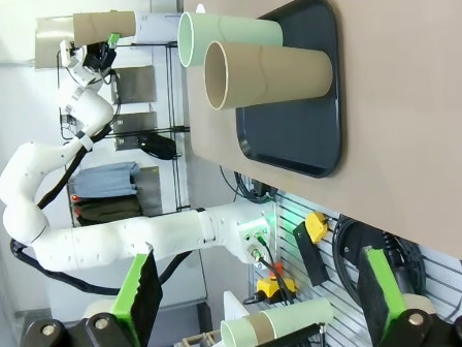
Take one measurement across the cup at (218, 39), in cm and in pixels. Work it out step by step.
True size ≈ 17.2 cm
Opposite edges: (177, 39), (282, 39)
Apparent size = 282 − 177 = 105 px
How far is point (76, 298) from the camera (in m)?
4.338
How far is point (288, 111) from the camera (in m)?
0.613
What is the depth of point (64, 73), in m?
3.844
